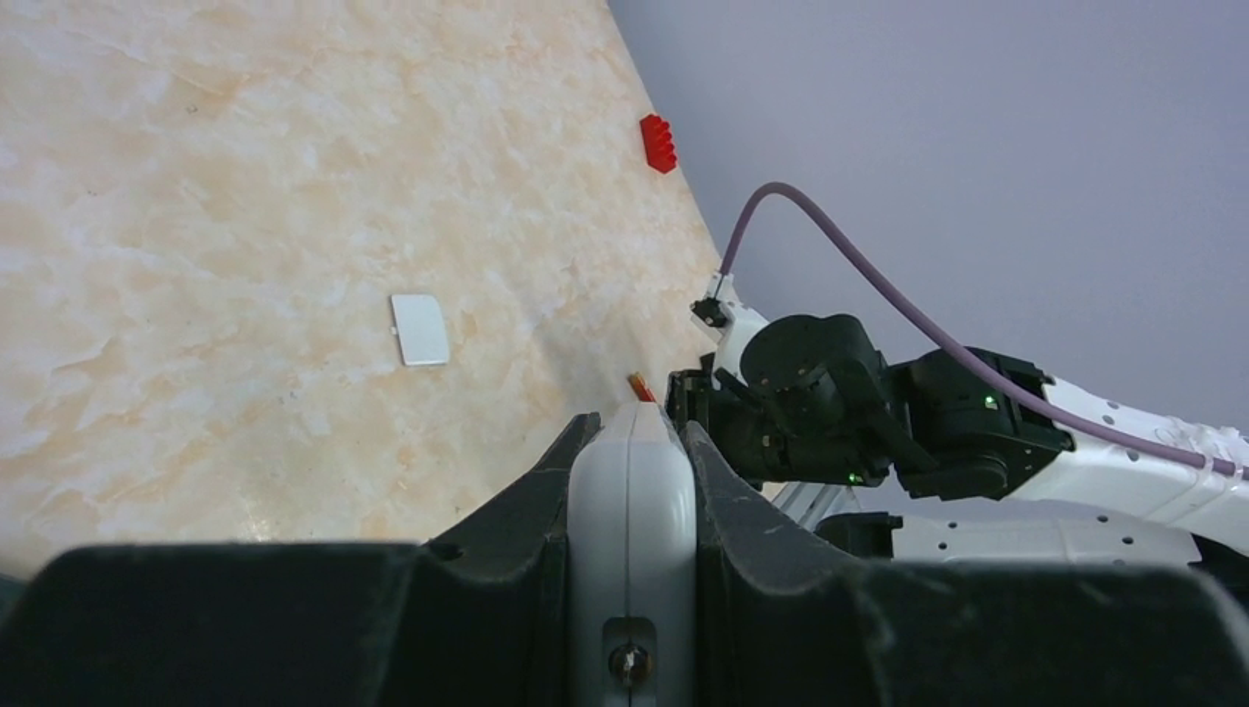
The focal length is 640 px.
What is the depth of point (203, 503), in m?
0.299
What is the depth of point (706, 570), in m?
0.083
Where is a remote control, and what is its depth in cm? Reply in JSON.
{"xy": [421, 330], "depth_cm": 42.2}
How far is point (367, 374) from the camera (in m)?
0.385
